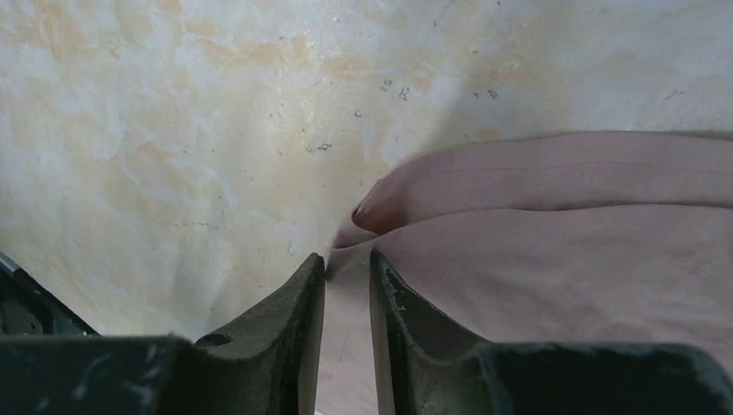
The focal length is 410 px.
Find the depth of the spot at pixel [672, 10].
Roughly 10.0 centimetres from the viewpoint.
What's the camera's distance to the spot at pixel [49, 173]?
About 24.4 centimetres.
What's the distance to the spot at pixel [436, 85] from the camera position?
About 13.0 centimetres from the camera.
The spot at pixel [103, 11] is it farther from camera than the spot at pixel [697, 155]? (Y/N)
Y
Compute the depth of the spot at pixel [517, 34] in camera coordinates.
Roughly 11.6 centimetres from the viewpoint.
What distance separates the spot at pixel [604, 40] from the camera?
Close to 10.8 centimetres.
